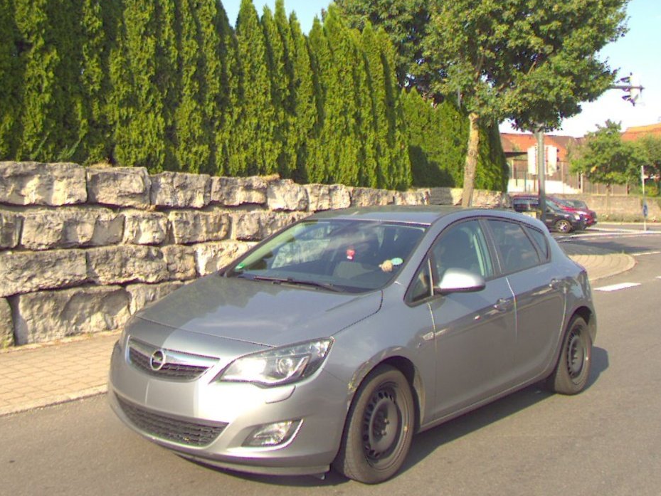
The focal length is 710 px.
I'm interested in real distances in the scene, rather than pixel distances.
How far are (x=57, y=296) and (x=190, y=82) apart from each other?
3907 mm

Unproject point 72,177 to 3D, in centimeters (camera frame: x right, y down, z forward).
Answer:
(-296, -77, 776)

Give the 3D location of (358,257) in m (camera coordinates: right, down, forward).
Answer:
(0.20, 0.07, 5.86)

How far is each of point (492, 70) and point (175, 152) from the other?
10.4 meters

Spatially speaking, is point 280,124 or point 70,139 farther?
point 280,124

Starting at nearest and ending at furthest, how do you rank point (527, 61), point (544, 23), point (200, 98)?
1. point (200, 98)
2. point (544, 23)
3. point (527, 61)

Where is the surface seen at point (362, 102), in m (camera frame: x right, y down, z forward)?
(0.59, -2.68, 13.76)

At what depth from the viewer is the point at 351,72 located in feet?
43.9

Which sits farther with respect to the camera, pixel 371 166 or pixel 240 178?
pixel 371 166

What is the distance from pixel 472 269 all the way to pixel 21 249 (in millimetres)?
4611

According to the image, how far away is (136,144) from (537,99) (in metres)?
10.4

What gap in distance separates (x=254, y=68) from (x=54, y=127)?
4.03 meters

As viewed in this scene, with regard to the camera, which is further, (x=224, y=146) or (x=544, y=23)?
(x=544, y=23)

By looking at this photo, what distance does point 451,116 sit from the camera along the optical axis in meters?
19.5

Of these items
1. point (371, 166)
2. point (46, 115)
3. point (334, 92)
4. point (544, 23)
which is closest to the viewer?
point (46, 115)

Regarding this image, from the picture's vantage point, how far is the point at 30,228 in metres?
7.12

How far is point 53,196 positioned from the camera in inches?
298

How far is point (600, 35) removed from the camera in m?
16.3

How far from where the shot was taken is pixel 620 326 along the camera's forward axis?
9.36m

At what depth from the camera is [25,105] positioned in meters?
7.57

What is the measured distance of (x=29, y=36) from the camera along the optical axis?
7.64m

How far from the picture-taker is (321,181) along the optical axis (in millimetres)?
11925

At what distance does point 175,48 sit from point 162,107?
2.74 feet
